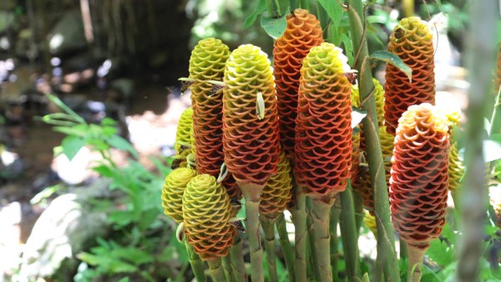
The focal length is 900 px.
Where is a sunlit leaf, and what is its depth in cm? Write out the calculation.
Location: (392, 61)
Edges: (374, 52), (412, 73)
Size in the image = √((412 - 374)² + (73 - 52)²) = 43 px
Actual size ≈ 5.9 cm
Depth = focal length × actual size / size in the image = 900 × 5.9 / 43 = 123.5 cm
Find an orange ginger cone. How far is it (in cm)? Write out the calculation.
Location: (210, 108)
Edges: (204, 39), (230, 197)
Size in the image = √((230 - 204)² + (197 - 39)²) = 160 px
Actual size ≈ 22.2 cm
Depth = focal length × actual size / size in the image = 900 × 22.2 / 160 = 124.9 cm
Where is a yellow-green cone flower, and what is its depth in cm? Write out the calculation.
Location: (208, 217)
Edges: (200, 174), (215, 258)
Size in the image = √((215 - 200)² + (258 - 174)²) = 85 px
Actual size ≈ 11.9 cm
Depth = focal length × actual size / size in the image = 900 × 11.9 / 85 = 126.0 cm
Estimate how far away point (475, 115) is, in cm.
75.3
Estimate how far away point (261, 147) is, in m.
1.215
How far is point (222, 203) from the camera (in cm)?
125.8
